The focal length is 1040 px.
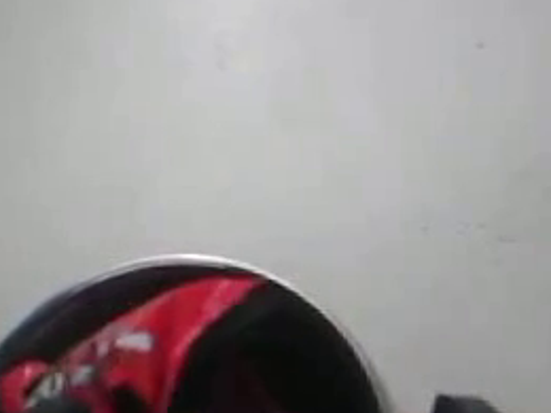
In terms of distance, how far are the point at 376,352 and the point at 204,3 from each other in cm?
10.8

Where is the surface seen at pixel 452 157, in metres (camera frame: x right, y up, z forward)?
(0.042, 0.011, 0.246)

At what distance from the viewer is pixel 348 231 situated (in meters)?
0.242

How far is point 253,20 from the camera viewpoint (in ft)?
0.897

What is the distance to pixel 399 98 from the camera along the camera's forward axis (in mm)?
255

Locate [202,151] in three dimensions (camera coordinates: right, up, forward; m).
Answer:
(-0.018, 0.014, 0.259)

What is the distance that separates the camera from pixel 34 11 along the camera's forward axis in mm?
288

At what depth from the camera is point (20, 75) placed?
0.918ft

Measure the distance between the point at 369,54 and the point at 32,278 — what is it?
100 mm

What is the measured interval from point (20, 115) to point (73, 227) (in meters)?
0.038

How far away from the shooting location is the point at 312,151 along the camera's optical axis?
0.253 metres

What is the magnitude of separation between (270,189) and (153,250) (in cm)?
3.2

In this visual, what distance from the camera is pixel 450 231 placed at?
238 mm

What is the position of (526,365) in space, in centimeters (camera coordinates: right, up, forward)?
(5.3, -3.4, 22.2)

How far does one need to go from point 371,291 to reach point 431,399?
0.091ft

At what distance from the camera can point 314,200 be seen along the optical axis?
0.248 m

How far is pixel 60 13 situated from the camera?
11.26 inches
